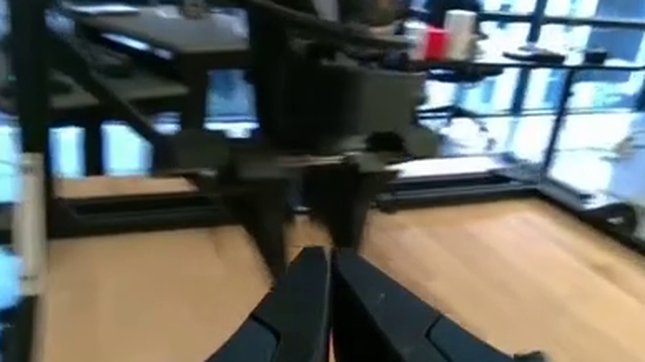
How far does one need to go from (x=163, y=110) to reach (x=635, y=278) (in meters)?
0.862

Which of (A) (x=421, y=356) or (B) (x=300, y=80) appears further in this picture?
(B) (x=300, y=80)

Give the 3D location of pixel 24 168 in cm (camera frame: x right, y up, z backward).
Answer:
(-31.4, 1.3, -54.3)

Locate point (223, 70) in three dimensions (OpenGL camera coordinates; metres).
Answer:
(-0.212, 0.236, -1.138)

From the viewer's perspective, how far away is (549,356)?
1.715 feet

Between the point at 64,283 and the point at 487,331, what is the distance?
431 mm

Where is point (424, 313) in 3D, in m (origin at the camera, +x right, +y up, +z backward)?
(0.014, -0.019, -0.077)

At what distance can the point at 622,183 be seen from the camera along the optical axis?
3675mm

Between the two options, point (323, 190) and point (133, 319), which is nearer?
point (323, 190)

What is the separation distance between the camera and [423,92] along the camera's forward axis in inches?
11.21

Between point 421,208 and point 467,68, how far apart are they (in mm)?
2121

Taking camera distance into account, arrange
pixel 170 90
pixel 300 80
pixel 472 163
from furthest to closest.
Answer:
1. pixel 170 90
2. pixel 472 163
3. pixel 300 80

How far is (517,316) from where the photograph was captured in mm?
582

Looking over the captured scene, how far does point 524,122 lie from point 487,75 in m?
1.513

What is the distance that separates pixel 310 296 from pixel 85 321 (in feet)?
1.545

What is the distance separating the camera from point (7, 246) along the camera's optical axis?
57.7 centimetres

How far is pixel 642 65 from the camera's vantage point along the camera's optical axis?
5146 millimetres

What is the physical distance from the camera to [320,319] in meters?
0.074

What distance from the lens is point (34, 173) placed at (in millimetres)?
546

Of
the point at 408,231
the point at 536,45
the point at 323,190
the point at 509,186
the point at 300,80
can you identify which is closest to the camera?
the point at 300,80

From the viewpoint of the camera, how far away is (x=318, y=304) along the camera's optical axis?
79 millimetres

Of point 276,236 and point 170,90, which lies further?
point 170,90

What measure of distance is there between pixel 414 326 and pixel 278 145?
9.54 inches
